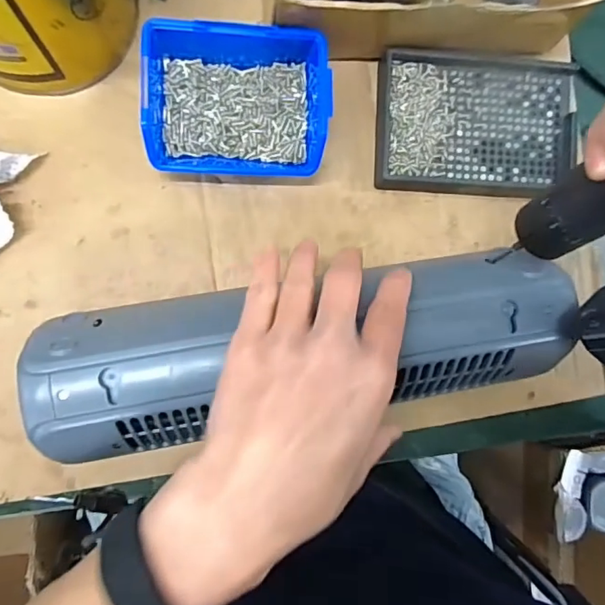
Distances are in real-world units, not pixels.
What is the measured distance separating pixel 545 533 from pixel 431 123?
49.9cm

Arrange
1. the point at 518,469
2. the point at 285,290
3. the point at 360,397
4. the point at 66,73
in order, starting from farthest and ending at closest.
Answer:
the point at 518,469 → the point at 66,73 → the point at 285,290 → the point at 360,397

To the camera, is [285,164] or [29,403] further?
[285,164]

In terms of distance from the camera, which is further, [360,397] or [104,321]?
[104,321]

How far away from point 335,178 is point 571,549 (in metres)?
1.086

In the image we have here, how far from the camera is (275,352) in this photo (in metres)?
0.225

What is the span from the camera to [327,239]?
363 millimetres

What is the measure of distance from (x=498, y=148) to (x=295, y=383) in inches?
9.66

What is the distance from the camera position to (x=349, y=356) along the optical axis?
0.225 meters

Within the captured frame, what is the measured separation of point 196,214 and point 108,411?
14.5 cm

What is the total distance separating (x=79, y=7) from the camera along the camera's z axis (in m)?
0.281

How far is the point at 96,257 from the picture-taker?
13.45 inches

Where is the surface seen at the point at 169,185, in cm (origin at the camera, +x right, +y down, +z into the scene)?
(-8.8, -7.7, 34.7)

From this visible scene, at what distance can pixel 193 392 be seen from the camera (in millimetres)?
267

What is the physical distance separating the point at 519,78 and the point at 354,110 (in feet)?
0.381

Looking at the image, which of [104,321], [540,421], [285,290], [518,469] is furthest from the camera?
[518,469]

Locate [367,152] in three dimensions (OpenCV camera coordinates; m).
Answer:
(0.046, -0.105, 0.367)

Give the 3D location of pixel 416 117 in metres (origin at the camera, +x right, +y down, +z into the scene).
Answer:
(0.077, -0.125, 0.355)

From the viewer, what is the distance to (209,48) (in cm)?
34.0

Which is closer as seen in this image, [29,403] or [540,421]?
[29,403]

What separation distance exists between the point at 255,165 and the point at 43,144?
0.137m

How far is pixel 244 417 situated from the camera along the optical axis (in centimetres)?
21.6

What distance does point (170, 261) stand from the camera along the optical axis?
0.347 meters
